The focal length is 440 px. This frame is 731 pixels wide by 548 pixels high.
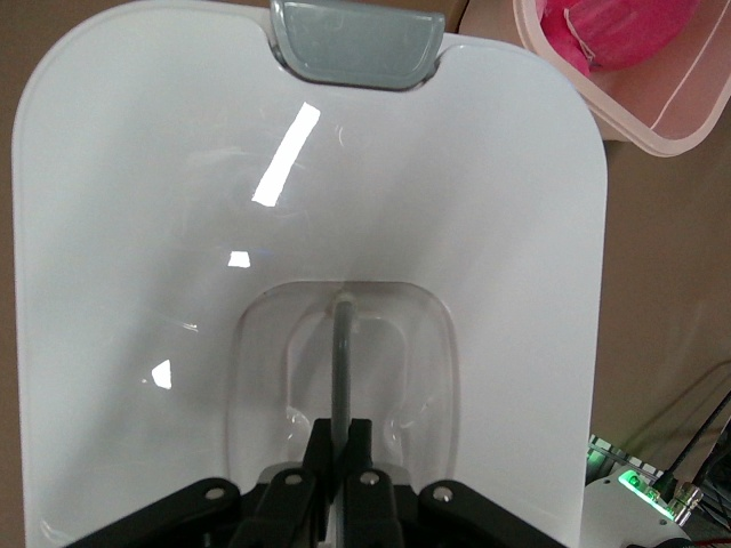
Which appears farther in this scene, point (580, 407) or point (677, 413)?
point (677, 413)

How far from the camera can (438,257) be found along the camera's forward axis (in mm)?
192

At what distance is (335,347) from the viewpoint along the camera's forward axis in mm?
164

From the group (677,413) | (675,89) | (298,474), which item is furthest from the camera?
(677,413)

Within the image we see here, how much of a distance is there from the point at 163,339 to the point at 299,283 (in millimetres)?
58

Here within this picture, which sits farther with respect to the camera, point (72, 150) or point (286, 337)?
point (286, 337)

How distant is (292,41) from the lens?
0.151m

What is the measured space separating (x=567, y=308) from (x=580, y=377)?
0.035 metres

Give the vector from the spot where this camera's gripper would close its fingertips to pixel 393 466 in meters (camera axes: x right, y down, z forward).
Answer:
(0.020, 0.014, 0.014)

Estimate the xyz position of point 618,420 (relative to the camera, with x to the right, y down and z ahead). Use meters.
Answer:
(0.359, 0.204, 0.633)

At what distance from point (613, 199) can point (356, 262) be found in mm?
473

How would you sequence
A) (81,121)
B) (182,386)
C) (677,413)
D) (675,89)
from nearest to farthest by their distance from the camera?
(81,121)
(182,386)
(675,89)
(677,413)

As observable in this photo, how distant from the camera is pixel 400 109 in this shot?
0.171 metres

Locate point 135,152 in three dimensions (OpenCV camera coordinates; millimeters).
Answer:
(-83, -45, 156)

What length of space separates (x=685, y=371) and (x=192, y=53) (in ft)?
2.533

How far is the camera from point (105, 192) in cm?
15.6

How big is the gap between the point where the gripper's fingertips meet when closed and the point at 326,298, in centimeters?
5.9

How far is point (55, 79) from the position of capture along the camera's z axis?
0.459 feet

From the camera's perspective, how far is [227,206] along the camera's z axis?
0.170 metres

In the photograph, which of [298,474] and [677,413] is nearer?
[298,474]

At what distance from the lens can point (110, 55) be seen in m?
0.143

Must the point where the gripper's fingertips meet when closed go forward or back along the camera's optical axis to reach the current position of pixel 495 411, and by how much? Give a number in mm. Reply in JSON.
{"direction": "forward", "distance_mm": 39}

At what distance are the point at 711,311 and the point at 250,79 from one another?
745 mm

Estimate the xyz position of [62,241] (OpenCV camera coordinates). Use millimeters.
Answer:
(-106, -13, 152)

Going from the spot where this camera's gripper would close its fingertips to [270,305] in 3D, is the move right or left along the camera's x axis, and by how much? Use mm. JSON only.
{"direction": "left", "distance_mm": 31}

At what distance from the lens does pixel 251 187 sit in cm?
17.0
